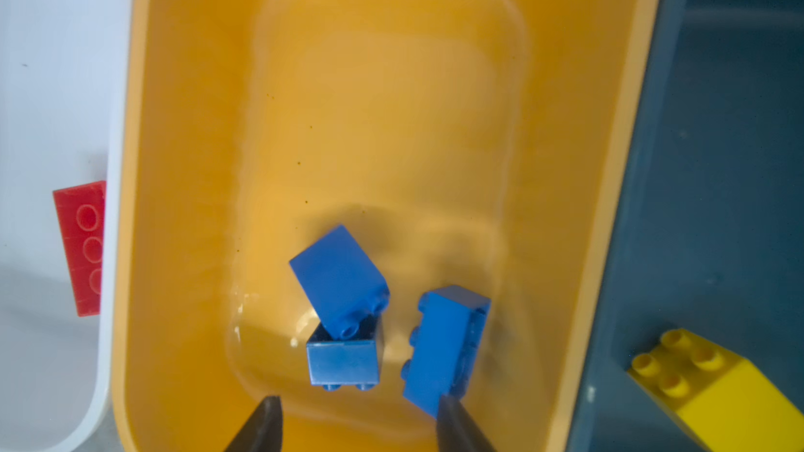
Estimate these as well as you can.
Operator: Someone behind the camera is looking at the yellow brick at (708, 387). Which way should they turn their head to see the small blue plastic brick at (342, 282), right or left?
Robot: left
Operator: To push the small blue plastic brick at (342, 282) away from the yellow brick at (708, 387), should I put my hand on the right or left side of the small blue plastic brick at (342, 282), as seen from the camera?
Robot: right
